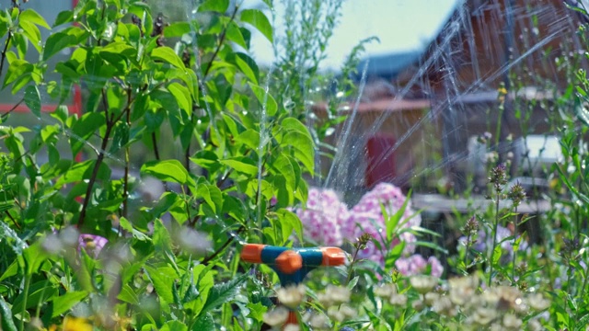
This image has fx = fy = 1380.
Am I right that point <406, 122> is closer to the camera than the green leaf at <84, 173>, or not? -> No.
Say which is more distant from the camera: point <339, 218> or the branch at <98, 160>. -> Point <339, 218>.
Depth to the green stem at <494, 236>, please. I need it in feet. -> 6.9 ft.
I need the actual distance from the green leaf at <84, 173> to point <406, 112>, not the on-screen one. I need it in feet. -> 3.2 ft.
